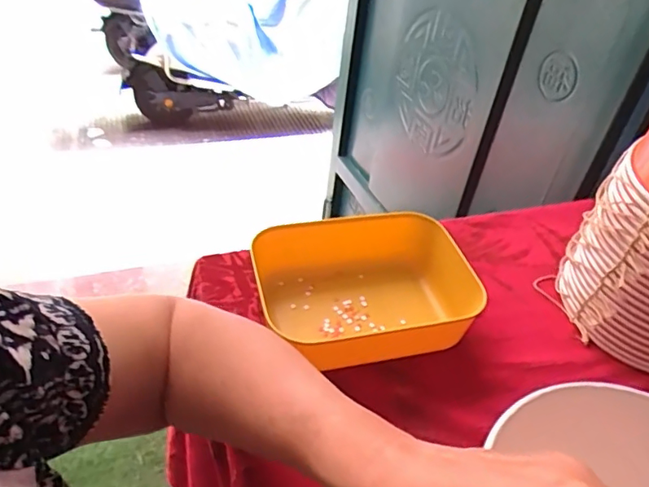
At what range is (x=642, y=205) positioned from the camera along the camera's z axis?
0.427 m

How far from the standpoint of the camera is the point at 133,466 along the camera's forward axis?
3.895ft

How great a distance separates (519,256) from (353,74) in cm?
87.2

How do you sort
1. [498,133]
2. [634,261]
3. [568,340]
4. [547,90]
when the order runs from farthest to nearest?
[498,133], [547,90], [568,340], [634,261]

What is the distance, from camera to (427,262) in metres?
0.526

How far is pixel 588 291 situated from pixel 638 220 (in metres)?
0.092

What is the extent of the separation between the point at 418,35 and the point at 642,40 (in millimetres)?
494

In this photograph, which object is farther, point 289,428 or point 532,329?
point 532,329

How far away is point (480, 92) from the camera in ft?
2.874

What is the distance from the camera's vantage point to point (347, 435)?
0.235 meters

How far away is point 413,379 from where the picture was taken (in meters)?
0.467

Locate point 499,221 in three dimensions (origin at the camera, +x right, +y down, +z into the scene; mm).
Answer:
(211, -27, 637)

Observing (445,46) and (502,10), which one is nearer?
(502,10)

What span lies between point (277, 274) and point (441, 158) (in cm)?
61.4

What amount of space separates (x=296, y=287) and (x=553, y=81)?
0.497 meters

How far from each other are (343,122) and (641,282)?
104.4 centimetres

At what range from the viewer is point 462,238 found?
0.603 metres

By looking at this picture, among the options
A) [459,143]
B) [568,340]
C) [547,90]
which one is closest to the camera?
[568,340]

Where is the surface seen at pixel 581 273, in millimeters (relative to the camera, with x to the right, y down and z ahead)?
(248, 29, 510)

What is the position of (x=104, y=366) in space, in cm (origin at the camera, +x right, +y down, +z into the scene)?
(-12.0, 6.7, 28.7)

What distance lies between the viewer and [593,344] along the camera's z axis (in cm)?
49.9

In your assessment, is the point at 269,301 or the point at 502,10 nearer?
the point at 269,301

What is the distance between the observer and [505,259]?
1.914ft
